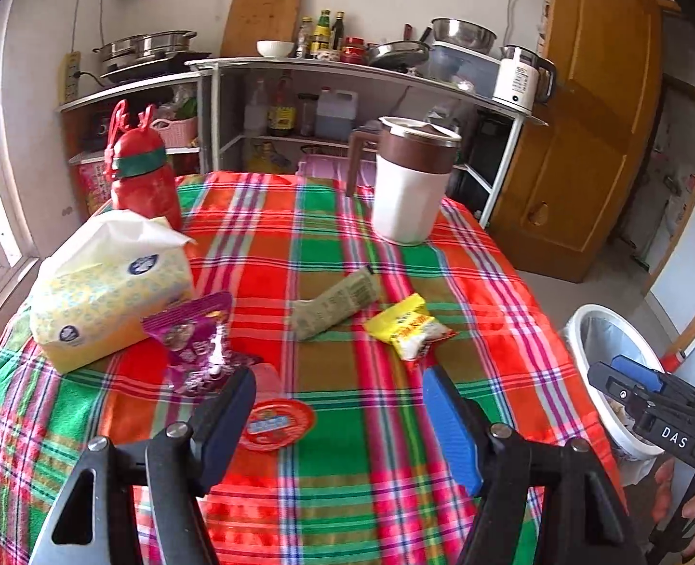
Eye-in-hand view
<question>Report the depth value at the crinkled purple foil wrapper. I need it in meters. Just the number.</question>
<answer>0.158</answer>
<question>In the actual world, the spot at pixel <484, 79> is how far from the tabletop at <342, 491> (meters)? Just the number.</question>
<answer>1.263</answer>
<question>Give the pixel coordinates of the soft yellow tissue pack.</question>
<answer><106, 293></answer>
